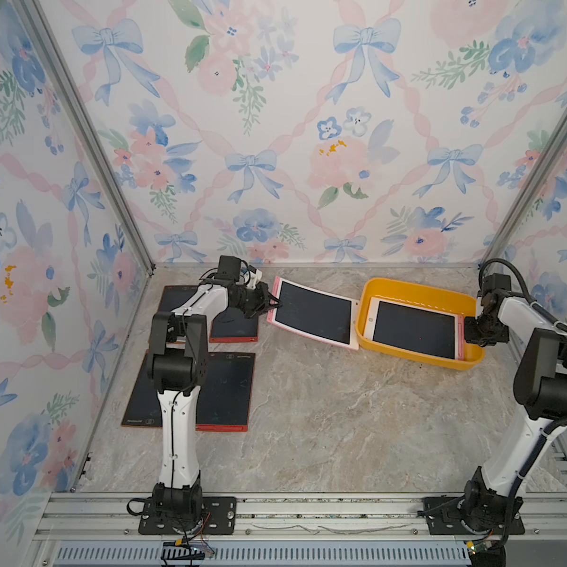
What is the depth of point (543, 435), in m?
0.56
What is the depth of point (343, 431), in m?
0.87
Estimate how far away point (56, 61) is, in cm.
75.8
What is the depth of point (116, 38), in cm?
75.6
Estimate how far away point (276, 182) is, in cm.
102.7
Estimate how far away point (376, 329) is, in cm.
105.3
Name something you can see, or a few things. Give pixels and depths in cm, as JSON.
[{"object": "aluminium front rail frame", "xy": [271, 530], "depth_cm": 74.2}]
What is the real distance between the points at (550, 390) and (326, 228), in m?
0.78
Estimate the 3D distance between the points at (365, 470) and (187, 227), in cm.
87.4
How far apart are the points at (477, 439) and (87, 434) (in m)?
0.99
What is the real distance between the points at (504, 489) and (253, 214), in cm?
92.8
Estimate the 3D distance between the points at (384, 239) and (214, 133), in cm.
62.0
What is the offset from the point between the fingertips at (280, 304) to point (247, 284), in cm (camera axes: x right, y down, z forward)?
-8.4, -5.5, -8.4
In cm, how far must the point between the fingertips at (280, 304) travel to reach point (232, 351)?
19.4
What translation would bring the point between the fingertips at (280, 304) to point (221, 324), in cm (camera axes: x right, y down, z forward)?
-18.1, 6.1, 4.2
